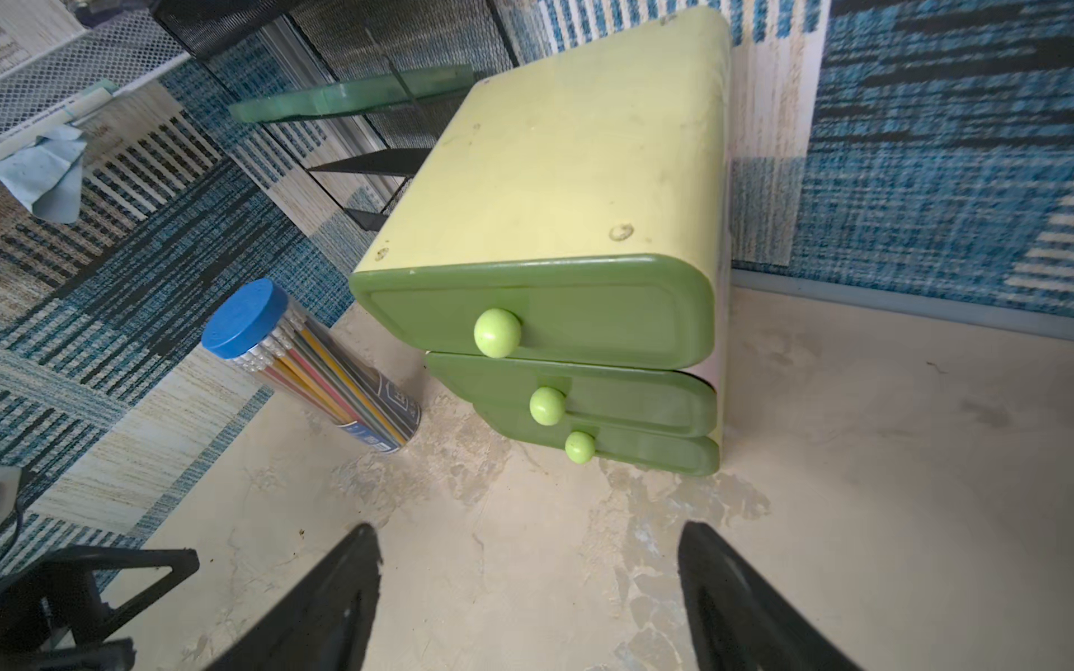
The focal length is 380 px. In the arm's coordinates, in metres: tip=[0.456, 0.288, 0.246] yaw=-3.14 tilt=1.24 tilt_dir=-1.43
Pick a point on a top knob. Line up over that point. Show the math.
Top knob: at (496, 331)
Where the gripper would land: (654, 651)
Error right in the image: about -0.027 m
Error up in the image: about 0.096 m
Image right, in the arm's axes = (cos(yaw), sin(yaw)) = (cos(-3.14), sin(-3.14)) = (-1.000, -0.002)
Image up, in the arm's axes = (-sin(yaw), cos(yaw)) = (0.002, -1.000)
Move = error right * image right + error up * image up = -0.027 * (-1.000, -0.002) + 0.096 * (0.002, -1.000) = (0.027, -0.096) m
Target = tip + move = (0.456, 0.288) + (0.027, -0.096) = (0.483, 0.192) m
Length of the move = sqrt(0.027^2 + (-0.096)^2) = 0.100 m
Already lined up (within 0.02 m)? 0.100 >= 0.02, so no
